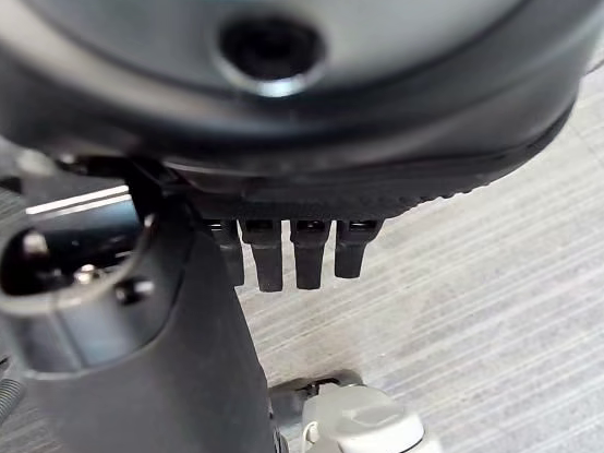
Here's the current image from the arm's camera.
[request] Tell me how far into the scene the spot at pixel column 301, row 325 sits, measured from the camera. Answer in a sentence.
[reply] The spot at pixel column 301, row 325 is at a depth of 23.7 in.
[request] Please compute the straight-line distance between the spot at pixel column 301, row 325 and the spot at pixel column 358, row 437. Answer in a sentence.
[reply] From the spot at pixel column 301, row 325 to the spot at pixel column 358, row 437 it is 12.9 in.
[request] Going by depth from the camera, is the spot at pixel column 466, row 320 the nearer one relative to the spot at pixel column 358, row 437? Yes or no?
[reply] No.
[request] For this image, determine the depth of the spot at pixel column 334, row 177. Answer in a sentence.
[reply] In camera coordinates, the spot at pixel column 334, row 177 has a depth of 2.7 in.
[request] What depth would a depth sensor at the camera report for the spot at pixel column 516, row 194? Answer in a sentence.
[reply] Measured from the camera, the spot at pixel column 516, row 194 is 23.5 in away.
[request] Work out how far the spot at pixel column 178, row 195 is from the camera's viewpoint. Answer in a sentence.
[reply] From the lens, the spot at pixel column 178, row 195 is about 2.7 in away.
